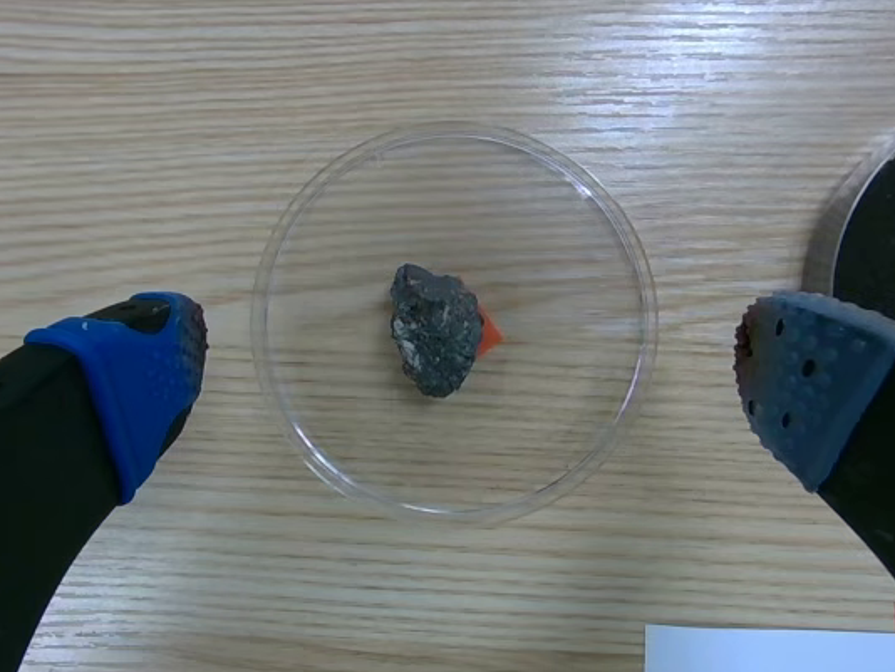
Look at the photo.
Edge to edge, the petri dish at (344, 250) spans 9.6 cm.
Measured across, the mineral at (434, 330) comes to 2.0 cm.
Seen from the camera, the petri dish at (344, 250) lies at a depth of 15.9 cm.
